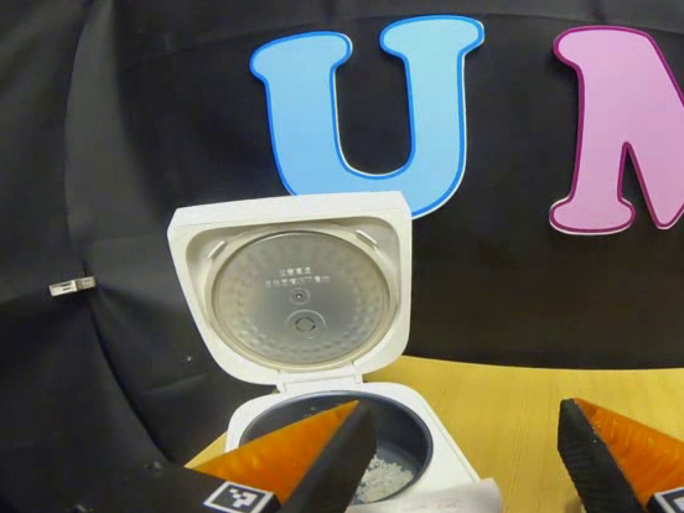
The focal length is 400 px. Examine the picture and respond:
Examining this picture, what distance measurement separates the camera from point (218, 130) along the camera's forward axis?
0.629 metres

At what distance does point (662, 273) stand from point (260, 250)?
1.775 feet

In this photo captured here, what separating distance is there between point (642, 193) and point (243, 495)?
53.6 cm

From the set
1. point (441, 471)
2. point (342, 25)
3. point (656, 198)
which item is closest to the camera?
point (441, 471)

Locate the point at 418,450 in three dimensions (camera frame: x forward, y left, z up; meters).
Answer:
(0.407, -0.070, -0.256)

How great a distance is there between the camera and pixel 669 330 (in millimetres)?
477

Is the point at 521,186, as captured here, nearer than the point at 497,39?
No

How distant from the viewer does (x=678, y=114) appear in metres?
0.317

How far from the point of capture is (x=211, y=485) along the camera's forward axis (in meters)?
0.082

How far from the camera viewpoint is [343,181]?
1.850 feet

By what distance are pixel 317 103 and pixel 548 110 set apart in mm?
314

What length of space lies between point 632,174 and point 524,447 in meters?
0.468

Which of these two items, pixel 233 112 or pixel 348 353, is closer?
pixel 348 353

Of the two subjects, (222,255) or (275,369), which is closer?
(222,255)

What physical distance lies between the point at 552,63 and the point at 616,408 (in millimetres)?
598

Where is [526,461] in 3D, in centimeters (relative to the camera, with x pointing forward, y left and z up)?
(45.1, -23.1, -33.9)

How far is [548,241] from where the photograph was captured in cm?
49.2

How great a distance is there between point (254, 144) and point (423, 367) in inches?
21.41

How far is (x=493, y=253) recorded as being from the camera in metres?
0.540

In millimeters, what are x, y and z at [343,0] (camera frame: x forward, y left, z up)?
(447, 29, 393)

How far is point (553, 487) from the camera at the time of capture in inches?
15.27

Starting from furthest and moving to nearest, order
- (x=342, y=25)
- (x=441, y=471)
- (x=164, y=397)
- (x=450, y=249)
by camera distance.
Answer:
(x=164, y=397), (x=450, y=249), (x=342, y=25), (x=441, y=471)

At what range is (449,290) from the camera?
612mm
